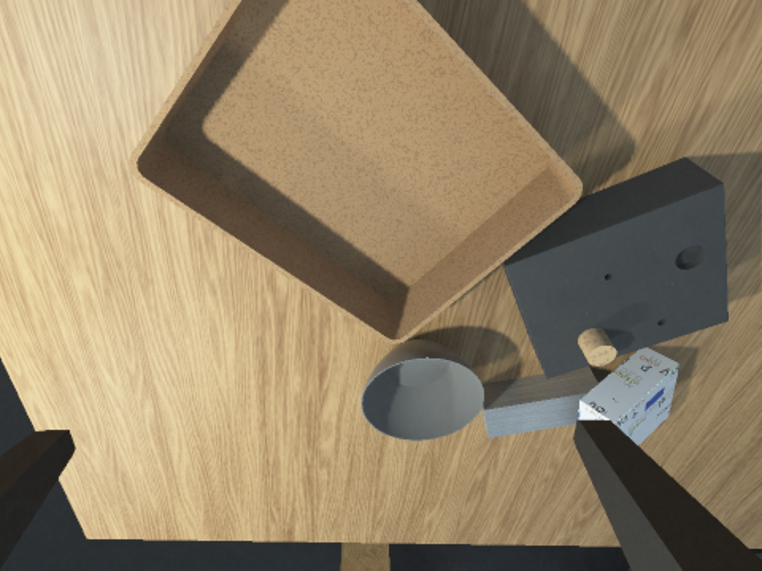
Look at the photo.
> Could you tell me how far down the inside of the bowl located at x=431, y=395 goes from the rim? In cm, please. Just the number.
4
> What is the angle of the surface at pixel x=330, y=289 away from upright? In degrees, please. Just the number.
1
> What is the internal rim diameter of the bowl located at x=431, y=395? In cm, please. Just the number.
10
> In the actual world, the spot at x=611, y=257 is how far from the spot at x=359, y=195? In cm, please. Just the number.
17
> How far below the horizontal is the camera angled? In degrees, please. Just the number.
54
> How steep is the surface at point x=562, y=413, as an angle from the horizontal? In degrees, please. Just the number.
0
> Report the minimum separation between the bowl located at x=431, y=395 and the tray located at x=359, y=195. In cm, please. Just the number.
2
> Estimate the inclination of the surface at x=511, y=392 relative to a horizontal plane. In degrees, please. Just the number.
90
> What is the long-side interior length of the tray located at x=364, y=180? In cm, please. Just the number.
20
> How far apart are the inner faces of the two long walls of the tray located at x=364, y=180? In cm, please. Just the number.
15
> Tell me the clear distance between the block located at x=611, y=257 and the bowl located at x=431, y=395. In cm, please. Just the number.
5
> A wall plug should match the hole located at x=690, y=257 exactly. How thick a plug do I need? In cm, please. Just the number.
2
